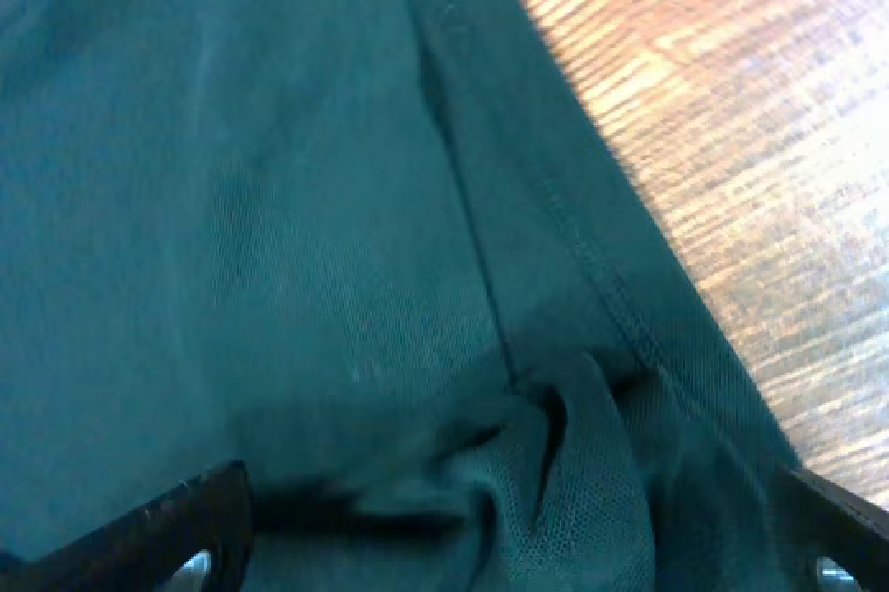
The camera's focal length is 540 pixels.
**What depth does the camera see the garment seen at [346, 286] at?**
14.7 cm.

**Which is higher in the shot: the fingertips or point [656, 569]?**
The fingertips.

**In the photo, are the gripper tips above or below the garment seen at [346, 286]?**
Below.

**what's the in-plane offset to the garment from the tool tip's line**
Left 4.9 cm, up 1.2 cm.

